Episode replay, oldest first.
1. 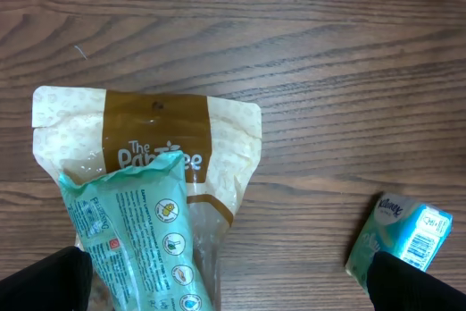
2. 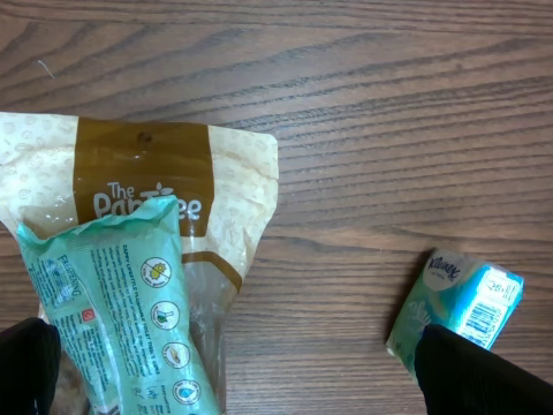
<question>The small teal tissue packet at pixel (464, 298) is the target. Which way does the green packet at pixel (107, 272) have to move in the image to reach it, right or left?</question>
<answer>Right.</answer>
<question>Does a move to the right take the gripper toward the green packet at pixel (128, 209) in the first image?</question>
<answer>No.</answer>
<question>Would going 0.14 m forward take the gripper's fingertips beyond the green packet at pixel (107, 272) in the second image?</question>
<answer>Yes.</answer>
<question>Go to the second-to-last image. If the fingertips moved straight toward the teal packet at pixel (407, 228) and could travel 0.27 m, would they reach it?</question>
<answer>Yes.</answer>
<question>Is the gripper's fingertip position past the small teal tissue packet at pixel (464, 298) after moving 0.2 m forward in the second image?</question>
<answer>Yes.</answer>
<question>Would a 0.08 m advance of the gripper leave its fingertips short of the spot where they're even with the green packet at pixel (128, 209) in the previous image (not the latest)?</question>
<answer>No.</answer>
